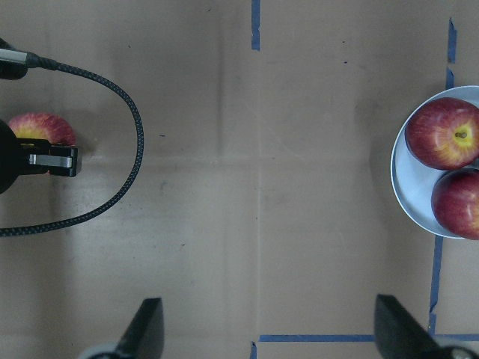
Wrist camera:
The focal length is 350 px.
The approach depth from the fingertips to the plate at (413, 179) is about 27.3cm.
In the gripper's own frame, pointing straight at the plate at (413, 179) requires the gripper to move up.
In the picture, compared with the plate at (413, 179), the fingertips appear lower.
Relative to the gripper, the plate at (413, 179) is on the right.
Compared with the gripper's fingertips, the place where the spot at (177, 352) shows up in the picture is lower.
